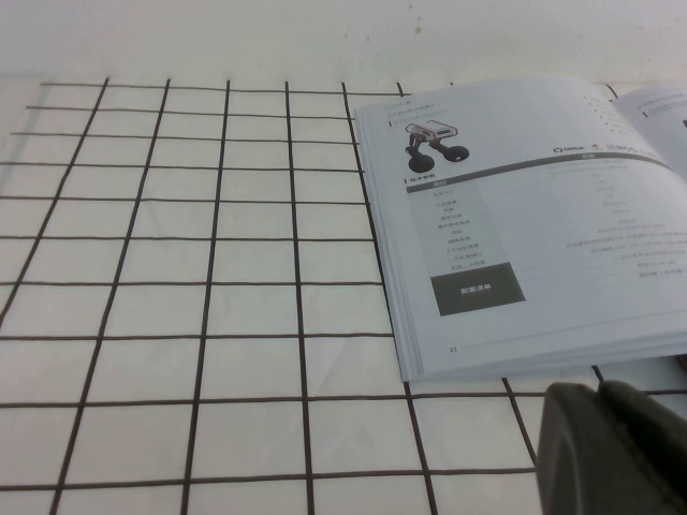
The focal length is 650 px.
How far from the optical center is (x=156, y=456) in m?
0.275

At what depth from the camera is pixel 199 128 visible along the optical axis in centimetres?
50.4

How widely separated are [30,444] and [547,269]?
267mm

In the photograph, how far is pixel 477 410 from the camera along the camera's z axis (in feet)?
0.997

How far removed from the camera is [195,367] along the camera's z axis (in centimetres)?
31.4

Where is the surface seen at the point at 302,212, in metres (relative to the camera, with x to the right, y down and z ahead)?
(-0.025, -0.035, 0.422)

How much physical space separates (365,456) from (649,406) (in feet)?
0.643

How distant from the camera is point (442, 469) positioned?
0.279 metres

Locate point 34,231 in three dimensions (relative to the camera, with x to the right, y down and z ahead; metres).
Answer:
(-0.181, -0.021, 0.388)

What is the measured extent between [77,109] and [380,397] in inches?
14.00

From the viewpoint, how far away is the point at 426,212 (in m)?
0.413

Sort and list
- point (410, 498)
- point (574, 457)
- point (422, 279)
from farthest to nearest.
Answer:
point (422, 279) > point (410, 498) > point (574, 457)

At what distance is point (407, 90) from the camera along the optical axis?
0.580m

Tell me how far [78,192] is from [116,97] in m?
0.145

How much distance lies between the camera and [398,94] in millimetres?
571

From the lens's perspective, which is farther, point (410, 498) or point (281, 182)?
point (281, 182)

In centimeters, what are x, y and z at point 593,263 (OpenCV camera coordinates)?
(13.7, -0.2, 35.3)

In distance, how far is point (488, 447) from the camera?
0.288m

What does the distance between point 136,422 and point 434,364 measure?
14.2cm

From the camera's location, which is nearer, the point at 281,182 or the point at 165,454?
the point at 165,454

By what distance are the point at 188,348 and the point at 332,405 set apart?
79 mm

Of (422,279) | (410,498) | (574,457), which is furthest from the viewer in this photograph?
(422,279)
